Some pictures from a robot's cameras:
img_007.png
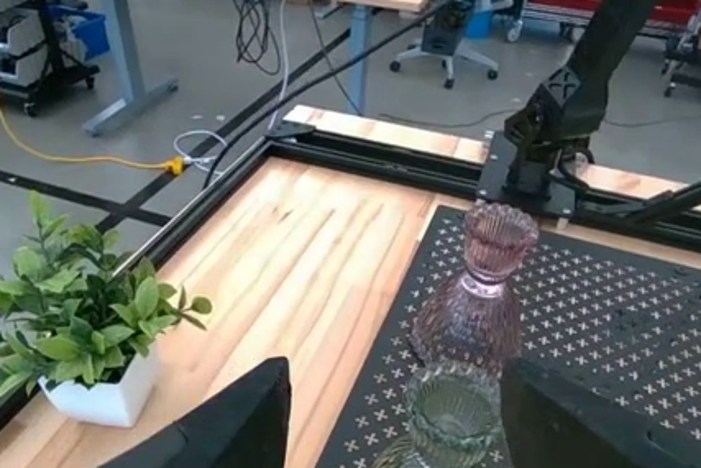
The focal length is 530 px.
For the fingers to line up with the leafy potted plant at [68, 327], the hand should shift 0.195 metres left.
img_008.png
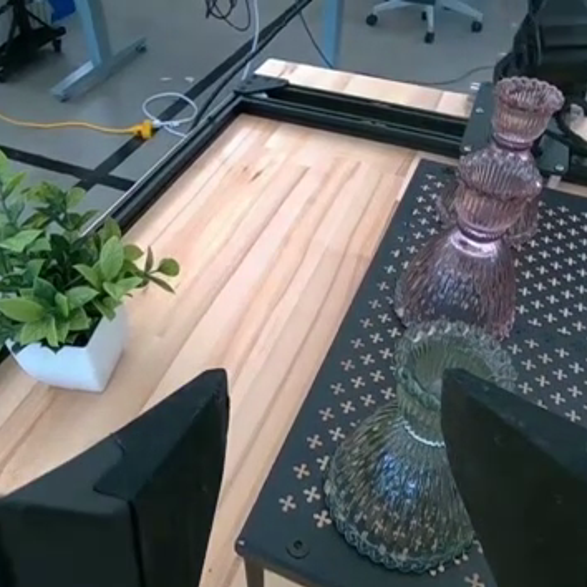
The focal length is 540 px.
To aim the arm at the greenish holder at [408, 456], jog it 0.035 metres right and 0.070 metres down.
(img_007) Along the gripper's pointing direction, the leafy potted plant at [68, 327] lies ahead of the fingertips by 0.217 metres.
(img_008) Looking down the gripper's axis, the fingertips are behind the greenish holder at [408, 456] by 0.076 metres.
